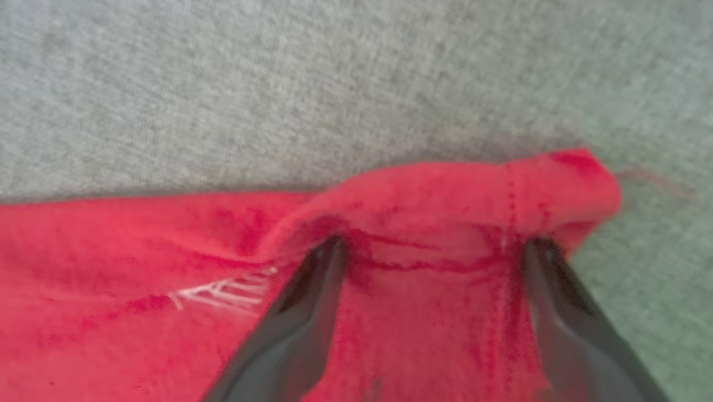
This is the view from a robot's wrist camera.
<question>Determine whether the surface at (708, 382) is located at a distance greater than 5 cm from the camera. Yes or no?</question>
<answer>yes</answer>
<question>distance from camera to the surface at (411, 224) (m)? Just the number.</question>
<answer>0.088</answer>
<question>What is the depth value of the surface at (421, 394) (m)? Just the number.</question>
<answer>0.109</answer>
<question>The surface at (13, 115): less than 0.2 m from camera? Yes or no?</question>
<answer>yes</answer>
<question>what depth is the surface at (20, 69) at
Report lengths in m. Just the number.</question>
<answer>0.095</answer>
